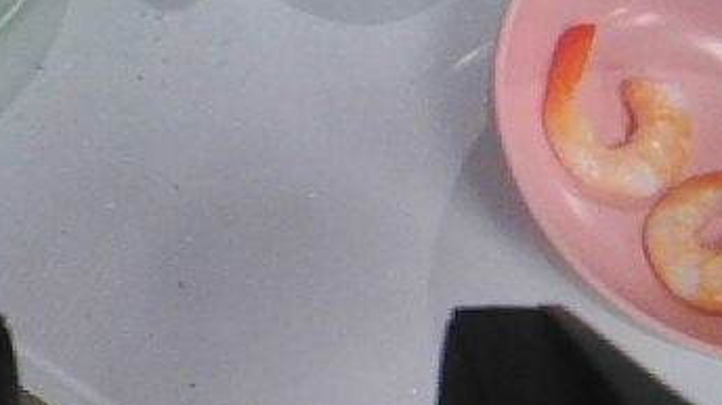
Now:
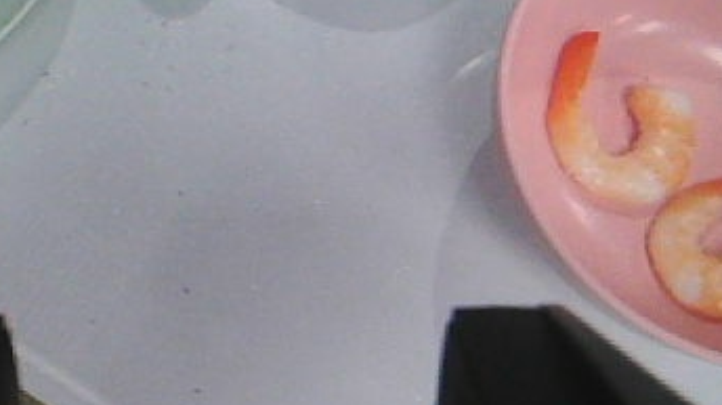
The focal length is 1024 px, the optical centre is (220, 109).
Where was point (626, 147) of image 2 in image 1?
[623, 140]
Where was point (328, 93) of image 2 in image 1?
[324, 87]
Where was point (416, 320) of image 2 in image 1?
[413, 315]
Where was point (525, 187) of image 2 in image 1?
[521, 181]
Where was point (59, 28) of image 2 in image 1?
[54, 22]
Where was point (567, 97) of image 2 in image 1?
[563, 90]
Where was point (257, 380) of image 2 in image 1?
[253, 375]
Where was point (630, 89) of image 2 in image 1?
[627, 81]
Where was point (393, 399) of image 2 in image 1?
[390, 394]
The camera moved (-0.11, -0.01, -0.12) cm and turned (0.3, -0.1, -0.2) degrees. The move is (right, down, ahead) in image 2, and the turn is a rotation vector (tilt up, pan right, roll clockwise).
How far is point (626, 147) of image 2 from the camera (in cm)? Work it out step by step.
Same point in image 1: (623, 140)
Lens distortion: small
Corrected for the turn = (623, 140) rotated by (-0.3, 0.1, 0.2) degrees = (625, 147)
Shift in x = 625 − 626 = -1 px, too small to triangulate
Depth ≈ 32.5 cm
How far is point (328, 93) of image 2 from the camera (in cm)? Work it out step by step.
Same point in image 1: (324, 87)
Lens distortion: small
Corrected for the turn = (324, 87) rotated by (-0.3, 0.1, 0.2) degrees = (326, 93)
Shift in x = 326 − 328 = -2 px, too small to triangulate
Depth ≈ 33.5 cm
